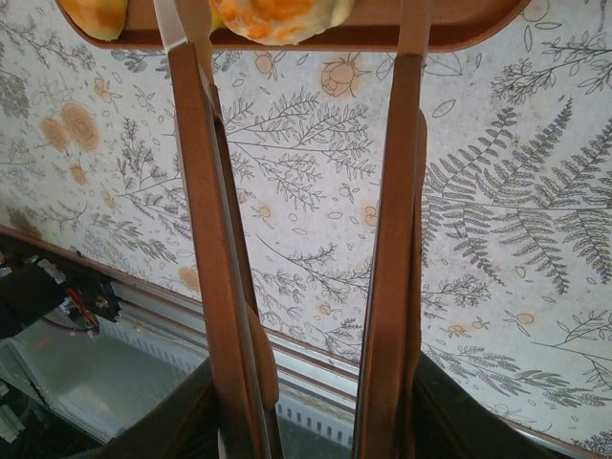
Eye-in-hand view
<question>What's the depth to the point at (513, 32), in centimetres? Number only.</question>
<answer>15.1</answer>
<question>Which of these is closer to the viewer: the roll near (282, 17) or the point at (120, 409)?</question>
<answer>roll near (282, 17)</answer>
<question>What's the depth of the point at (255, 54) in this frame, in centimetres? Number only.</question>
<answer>20.4</answer>
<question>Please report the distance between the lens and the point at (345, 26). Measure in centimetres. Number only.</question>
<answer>17.4</answer>
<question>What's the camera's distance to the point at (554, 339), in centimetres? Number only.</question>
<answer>21.4</answer>
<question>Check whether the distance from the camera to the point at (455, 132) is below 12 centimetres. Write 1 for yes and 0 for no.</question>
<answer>0</answer>
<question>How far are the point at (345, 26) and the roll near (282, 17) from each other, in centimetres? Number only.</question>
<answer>4.4</answer>
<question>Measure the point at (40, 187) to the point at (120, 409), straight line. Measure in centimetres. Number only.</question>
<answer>43.5</answer>
